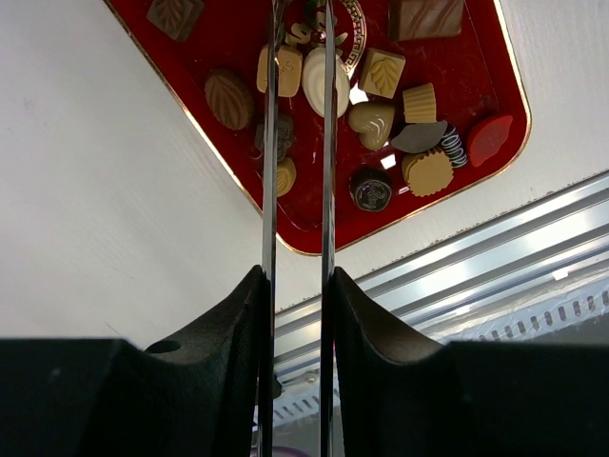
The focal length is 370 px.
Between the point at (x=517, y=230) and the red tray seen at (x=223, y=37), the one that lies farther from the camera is the point at (x=517, y=230).
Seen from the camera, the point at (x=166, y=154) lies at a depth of 24 centimetres.
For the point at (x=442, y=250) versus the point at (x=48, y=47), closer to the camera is the point at (x=48, y=47).
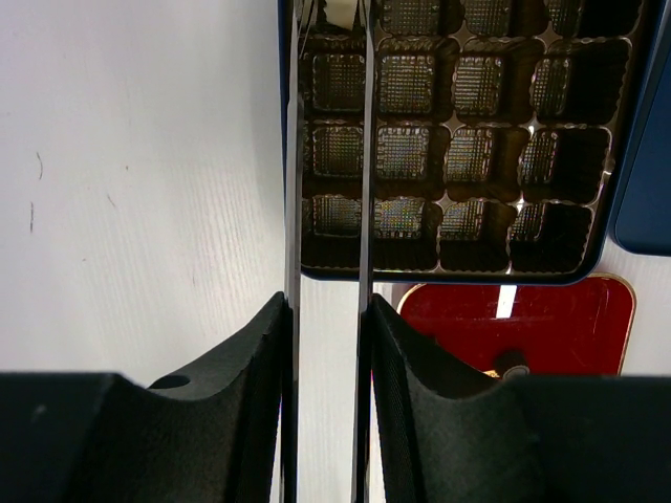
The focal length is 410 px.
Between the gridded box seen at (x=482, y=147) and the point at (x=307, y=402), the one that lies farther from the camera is the point at (x=307, y=402).
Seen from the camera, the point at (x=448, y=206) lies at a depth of 23 centimetres.
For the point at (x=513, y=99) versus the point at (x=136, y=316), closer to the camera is the point at (x=513, y=99).
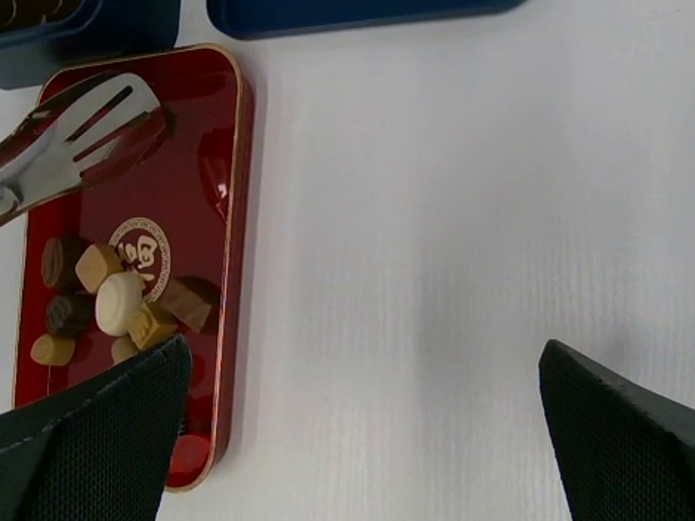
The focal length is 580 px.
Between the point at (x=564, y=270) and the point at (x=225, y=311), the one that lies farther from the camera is the point at (x=225, y=311).
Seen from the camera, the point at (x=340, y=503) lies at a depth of 28 centimetres.
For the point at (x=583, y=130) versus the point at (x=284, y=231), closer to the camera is the point at (x=583, y=130).
